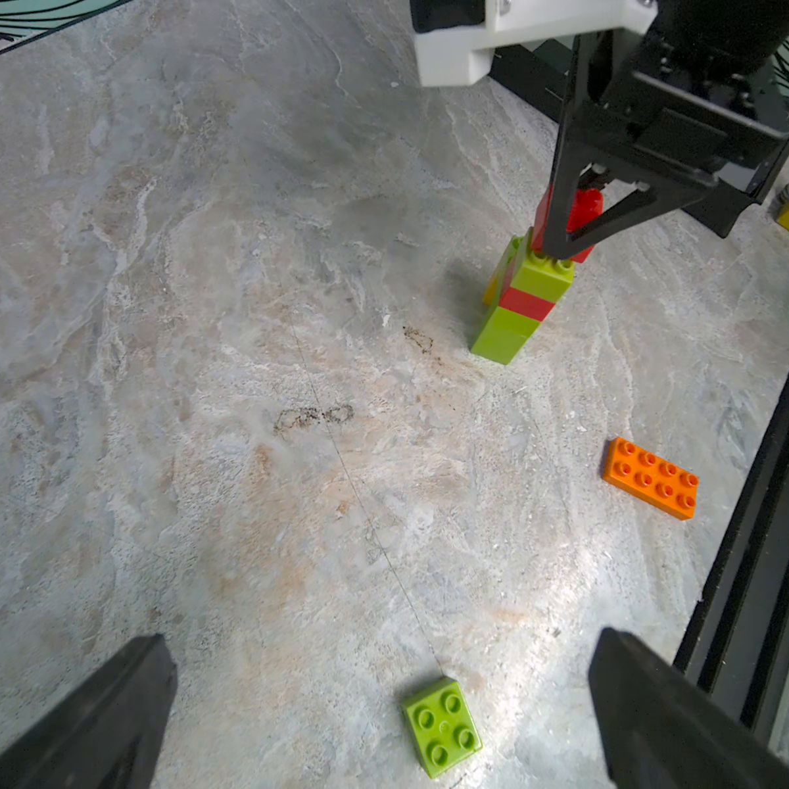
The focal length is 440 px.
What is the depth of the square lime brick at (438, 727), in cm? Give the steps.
Real size ≈ 3.3 cm
Edges: (414, 737), (470, 716)
Size in pixels = sqrt((470 - 414)^2 + (737 - 716)^2) = 60 px
Depth = focal length * real size / size in pixels = 440 * 3.3 / 60 = 24.2 cm
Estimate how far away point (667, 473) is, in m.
0.320
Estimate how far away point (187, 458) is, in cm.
28.8
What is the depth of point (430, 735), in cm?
24.2
